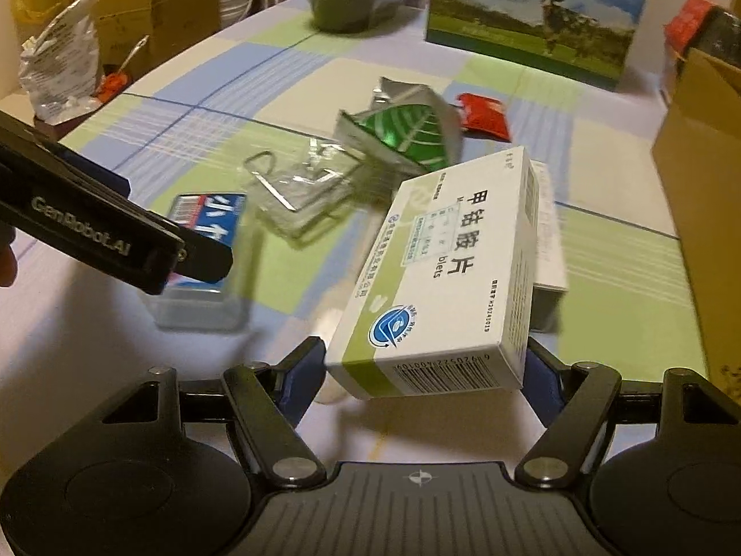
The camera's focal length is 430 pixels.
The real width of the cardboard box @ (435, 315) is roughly 6.1 centimeters.
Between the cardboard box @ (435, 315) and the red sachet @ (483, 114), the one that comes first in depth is the cardboard box.
